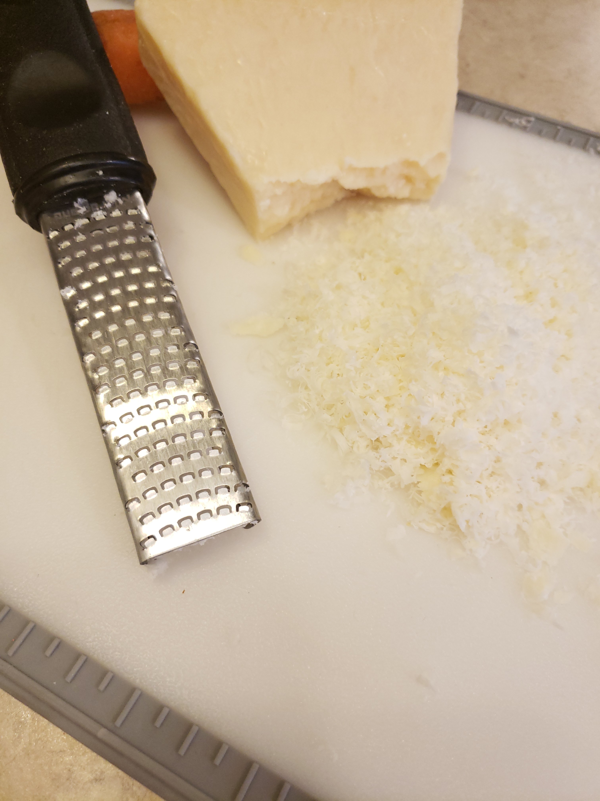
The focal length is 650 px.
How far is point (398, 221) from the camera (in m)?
0.190
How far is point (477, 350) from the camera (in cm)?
15.7
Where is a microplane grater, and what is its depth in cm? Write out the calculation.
Position in the image: (146, 378)
Opposite edges: (86, 202), (201, 538)
Size in the image = sqrt((201 - 86)^2 + (538 - 202)^2) = 355 px
Real size: about 8.3 cm
Depth = focal length * real size / size in the image = 650 * 8.3 / 355 = 15.2 cm
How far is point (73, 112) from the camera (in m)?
0.164
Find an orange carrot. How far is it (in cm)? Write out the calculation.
Position in the image: (126, 55)
Opposite edges: (108, 11), (145, 103)
Size in the image = sqrt((145 - 108)^2 + (103 - 11)^2) = 99 px
Real size: about 3.1 cm
Depth = focal length * real size / size in the image = 650 * 3.1 / 99 = 20.4 cm
